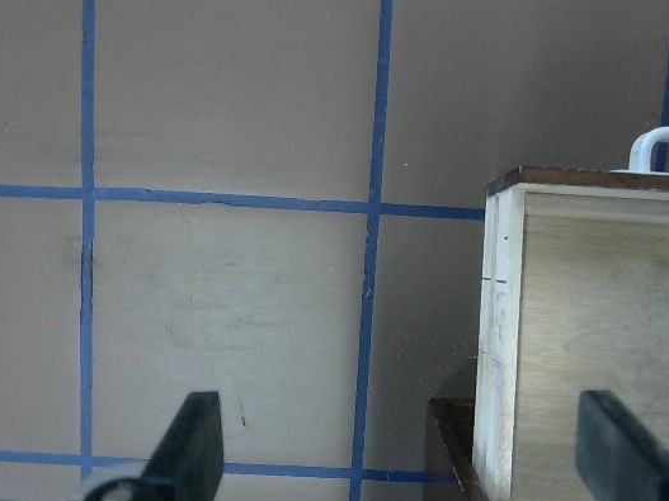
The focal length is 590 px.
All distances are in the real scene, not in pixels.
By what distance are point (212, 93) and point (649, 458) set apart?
446mm

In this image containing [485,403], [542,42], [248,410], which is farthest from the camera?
[248,410]

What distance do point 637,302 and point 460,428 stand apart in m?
0.163

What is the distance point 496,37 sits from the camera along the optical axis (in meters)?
0.480

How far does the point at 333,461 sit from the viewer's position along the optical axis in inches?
20.54

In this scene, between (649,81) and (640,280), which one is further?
(649,81)

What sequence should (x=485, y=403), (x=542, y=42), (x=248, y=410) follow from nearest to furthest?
(x=485, y=403)
(x=542, y=42)
(x=248, y=410)

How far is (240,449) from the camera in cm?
52.2

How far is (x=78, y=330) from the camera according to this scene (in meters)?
0.513

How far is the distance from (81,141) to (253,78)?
0.151m

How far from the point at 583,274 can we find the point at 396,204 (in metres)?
0.165

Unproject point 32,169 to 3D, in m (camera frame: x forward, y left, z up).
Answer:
(0.499, 0.249, 0.067)

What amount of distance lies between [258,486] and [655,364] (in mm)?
340

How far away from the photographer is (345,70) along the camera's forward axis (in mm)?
485

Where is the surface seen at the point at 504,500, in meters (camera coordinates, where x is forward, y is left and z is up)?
(0.347, -0.100, -0.148)

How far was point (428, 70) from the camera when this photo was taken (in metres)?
0.484

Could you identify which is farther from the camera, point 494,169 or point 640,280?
point 494,169

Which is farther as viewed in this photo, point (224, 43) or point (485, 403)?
point (224, 43)

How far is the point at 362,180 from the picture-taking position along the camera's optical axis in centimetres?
49.5

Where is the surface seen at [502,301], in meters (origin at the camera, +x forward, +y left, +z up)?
(0.352, -0.100, -0.030)

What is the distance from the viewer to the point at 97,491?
10.0 centimetres

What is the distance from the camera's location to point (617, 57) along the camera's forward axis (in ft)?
1.574

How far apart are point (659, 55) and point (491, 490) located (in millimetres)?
373
